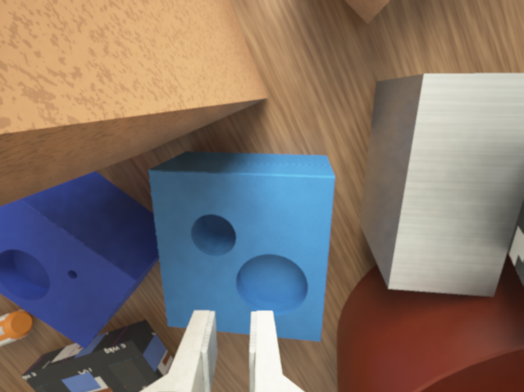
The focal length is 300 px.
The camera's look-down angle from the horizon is 70°.
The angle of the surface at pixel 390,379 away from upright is 0°.
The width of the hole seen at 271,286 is 40 mm.
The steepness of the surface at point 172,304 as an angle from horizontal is 0°.
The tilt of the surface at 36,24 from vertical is 0°.
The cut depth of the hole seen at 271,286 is 11 mm.
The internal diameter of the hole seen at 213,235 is 25 mm.
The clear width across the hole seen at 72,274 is 6 mm.
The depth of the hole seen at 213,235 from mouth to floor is 23 mm.
